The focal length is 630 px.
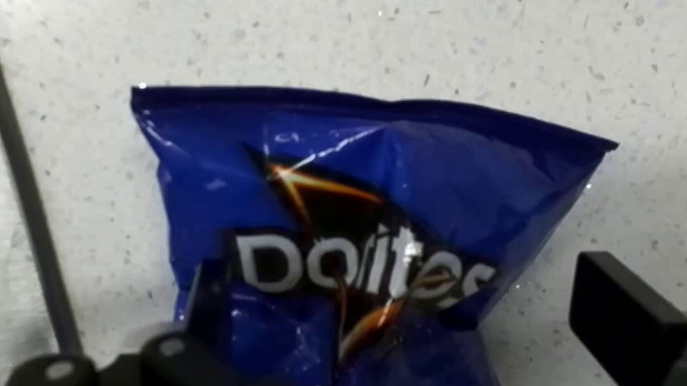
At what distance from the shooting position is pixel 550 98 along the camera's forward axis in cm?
22.1

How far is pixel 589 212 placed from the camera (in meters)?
0.228

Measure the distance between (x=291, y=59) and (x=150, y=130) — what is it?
0.065 meters

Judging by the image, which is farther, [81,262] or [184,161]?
[81,262]

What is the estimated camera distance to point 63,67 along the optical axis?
0.193m

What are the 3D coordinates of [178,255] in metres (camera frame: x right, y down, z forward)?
(-0.045, 0.017, 0.171)

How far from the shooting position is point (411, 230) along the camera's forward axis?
16.2cm

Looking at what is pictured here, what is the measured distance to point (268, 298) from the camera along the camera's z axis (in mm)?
177

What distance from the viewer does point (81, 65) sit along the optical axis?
0.636 ft

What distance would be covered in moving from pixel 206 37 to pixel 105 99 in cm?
3.8

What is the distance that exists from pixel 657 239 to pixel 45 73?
0.703 feet

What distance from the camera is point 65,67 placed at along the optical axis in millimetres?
193

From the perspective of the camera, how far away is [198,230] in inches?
6.54

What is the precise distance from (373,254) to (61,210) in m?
0.105

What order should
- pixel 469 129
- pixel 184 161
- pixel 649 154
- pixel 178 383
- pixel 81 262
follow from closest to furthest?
1. pixel 178 383
2. pixel 184 161
3. pixel 469 129
4. pixel 81 262
5. pixel 649 154

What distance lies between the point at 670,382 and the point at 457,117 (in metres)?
0.099

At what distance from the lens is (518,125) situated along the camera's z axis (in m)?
0.187

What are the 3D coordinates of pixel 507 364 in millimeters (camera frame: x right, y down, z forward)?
(58, 61, 232)

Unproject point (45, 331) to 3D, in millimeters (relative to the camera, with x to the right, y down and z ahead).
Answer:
(-98, 46, 201)

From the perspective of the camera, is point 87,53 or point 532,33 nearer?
point 87,53

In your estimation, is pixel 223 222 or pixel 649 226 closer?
pixel 223 222

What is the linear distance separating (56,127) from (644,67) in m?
0.195

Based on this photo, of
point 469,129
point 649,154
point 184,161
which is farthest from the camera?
point 649,154
